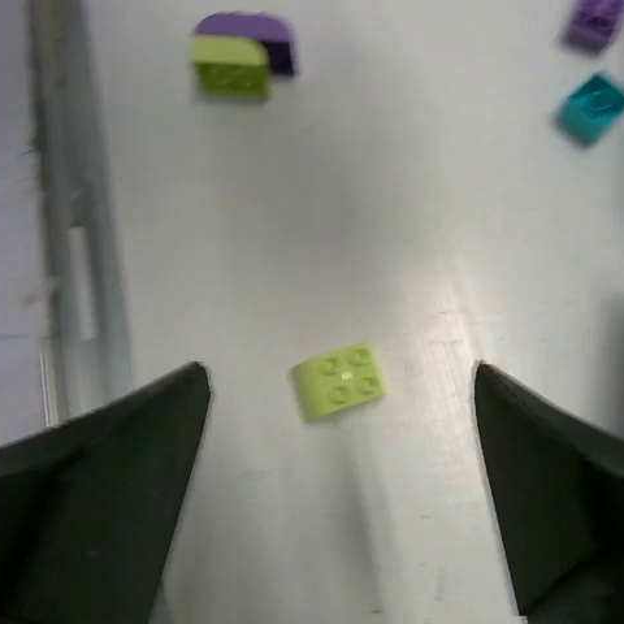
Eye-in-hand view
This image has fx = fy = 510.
gripper lateral delta to the purple rounded brick at pixel (267,29) (cm; positive means right) ... -5.9
